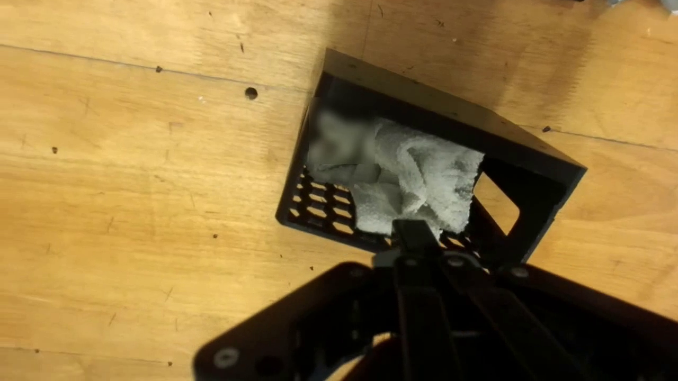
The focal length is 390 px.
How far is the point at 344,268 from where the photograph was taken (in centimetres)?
12.0

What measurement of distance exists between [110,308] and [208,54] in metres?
0.270

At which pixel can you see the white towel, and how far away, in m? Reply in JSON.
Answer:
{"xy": [424, 174], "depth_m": 0.236}

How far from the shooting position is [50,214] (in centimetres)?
34.0

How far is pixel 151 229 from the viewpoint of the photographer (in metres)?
0.348

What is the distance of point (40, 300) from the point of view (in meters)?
0.378

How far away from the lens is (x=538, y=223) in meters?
0.211

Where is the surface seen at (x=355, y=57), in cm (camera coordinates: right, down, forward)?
(1.1, -10.0, 28.8)

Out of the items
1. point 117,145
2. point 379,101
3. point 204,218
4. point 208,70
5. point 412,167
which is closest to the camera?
point 379,101

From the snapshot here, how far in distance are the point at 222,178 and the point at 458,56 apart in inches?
8.35

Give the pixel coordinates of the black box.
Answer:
(450, 113)

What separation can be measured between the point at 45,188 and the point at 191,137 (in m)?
0.137

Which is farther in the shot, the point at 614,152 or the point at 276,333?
the point at 614,152

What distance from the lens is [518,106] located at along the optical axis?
0.307 meters

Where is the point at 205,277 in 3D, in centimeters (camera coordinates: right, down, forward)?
(-12.9, 8.1, 37.0)

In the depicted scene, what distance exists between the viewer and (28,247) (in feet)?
1.161

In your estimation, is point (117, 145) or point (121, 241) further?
point (121, 241)

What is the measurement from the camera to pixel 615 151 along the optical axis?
32.4cm
